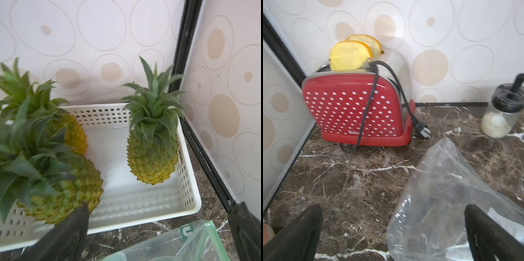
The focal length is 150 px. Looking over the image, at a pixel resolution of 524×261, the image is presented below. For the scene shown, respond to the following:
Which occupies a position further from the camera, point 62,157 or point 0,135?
point 62,157

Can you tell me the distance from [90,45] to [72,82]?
11.1cm

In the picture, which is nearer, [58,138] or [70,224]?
[70,224]

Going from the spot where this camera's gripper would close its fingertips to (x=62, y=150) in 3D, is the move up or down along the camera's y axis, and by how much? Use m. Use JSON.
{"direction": "up", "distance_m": 0.028}

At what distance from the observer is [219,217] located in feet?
0.98

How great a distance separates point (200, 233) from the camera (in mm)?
288

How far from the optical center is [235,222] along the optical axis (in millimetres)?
77

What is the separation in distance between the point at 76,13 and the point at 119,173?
0.33m

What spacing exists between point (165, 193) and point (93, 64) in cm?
35.3

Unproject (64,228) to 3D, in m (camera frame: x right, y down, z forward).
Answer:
(-0.032, 0.045, 0.081)

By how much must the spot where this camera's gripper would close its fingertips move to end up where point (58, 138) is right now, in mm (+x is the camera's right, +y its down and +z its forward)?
(-113, -41, 128)

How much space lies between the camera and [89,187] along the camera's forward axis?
0.891 feet

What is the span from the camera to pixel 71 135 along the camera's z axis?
0.33m

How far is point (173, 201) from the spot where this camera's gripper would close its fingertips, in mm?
261

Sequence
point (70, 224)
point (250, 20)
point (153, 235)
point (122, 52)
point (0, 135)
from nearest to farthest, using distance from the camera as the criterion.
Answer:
point (70, 224) → point (0, 135) → point (250, 20) → point (153, 235) → point (122, 52)

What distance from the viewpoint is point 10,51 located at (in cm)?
35.6

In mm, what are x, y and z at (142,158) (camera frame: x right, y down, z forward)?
(22, 45, 250)

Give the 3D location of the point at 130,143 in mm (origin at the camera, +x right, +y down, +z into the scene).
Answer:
(3, 22, 259)

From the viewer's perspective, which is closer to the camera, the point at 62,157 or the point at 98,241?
the point at 62,157

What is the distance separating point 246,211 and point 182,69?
439mm

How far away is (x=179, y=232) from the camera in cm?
29.4

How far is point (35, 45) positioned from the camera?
1.166ft

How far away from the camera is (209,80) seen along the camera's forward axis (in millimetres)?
349

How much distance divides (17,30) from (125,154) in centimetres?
31.8

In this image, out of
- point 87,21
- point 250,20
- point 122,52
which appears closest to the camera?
point 250,20

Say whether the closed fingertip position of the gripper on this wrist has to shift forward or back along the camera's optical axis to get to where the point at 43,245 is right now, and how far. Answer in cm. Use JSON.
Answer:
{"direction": "back", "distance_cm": 2.2}

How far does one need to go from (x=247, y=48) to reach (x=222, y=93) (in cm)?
10.1
